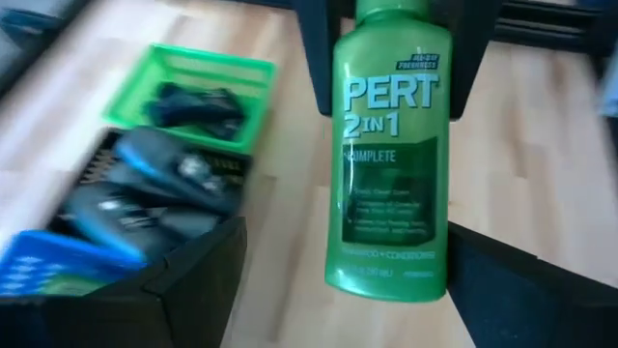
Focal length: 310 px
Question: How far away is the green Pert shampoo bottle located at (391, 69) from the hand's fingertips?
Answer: 56 millimeters

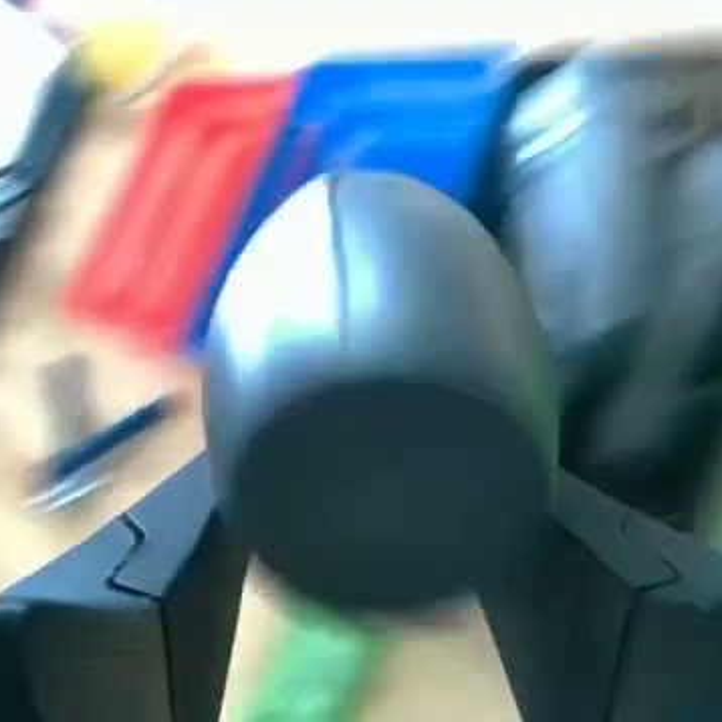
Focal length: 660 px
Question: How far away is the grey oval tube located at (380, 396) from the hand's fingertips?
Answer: 51 millimeters

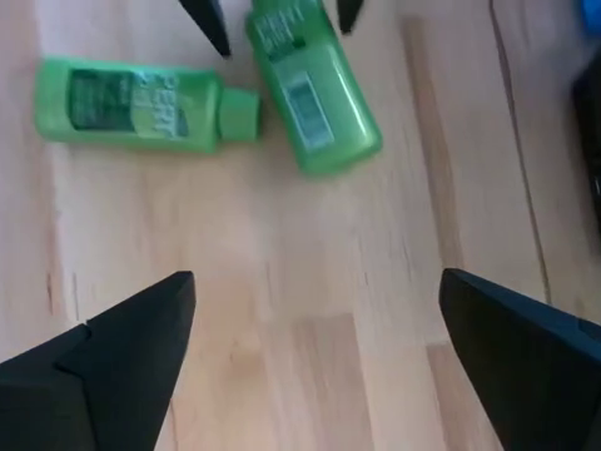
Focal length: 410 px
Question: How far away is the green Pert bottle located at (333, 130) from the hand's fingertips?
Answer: 81 millimeters

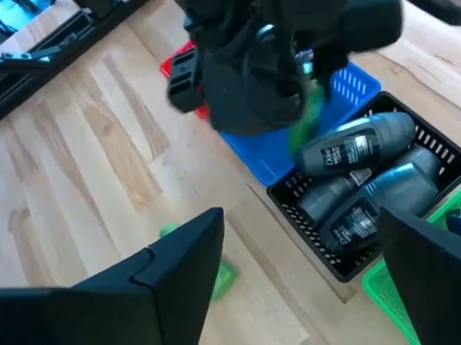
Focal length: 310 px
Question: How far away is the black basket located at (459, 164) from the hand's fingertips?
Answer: 223 millimeters

